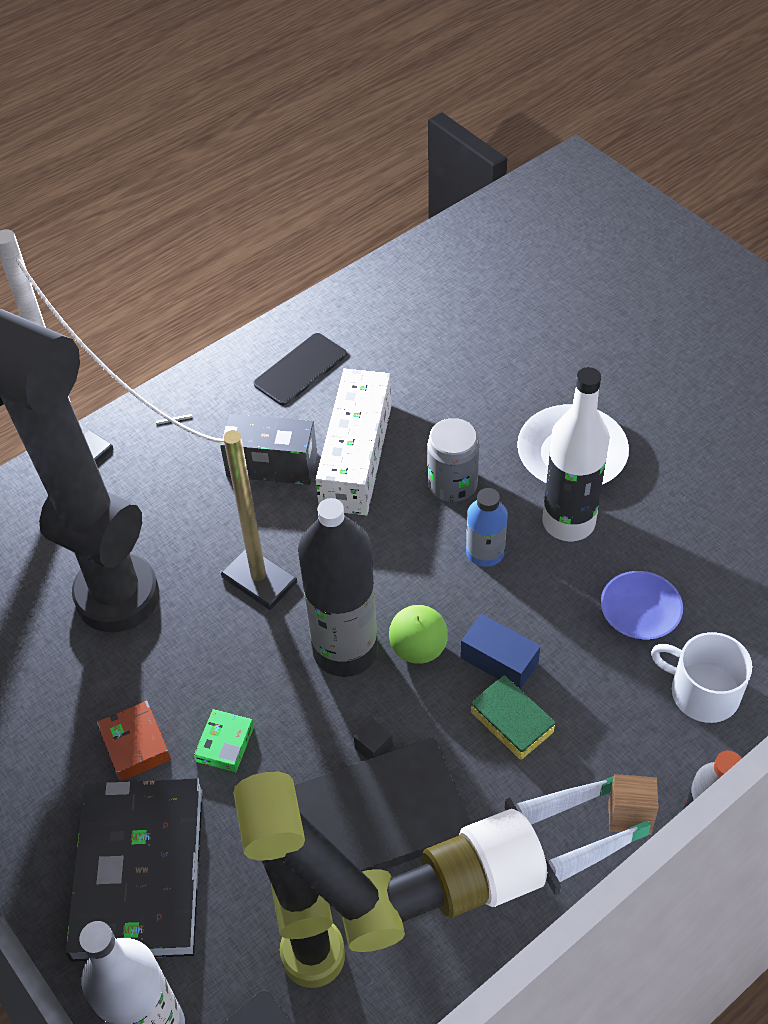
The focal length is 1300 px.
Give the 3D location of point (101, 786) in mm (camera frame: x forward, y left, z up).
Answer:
(1604, 347, -338)

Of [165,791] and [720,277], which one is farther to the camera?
[720,277]

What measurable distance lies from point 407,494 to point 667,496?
37.6 cm

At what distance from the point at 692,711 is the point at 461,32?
255.9cm

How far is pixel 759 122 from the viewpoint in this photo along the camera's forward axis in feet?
11.06

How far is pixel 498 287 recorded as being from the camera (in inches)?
84.81

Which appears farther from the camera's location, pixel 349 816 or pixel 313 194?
pixel 313 194

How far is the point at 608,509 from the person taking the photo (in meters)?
1.87

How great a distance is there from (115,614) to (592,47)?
8.209ft

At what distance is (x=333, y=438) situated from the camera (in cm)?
187.4

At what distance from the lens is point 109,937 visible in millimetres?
1218

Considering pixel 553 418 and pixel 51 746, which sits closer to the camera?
pixel 51 746

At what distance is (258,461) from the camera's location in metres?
1.89

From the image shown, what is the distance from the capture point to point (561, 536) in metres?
1.84

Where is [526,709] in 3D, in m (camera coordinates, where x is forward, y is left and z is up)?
(1.654, -0.181, -0.251)

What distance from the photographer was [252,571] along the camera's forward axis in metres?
1.78

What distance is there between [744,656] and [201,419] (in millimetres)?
878
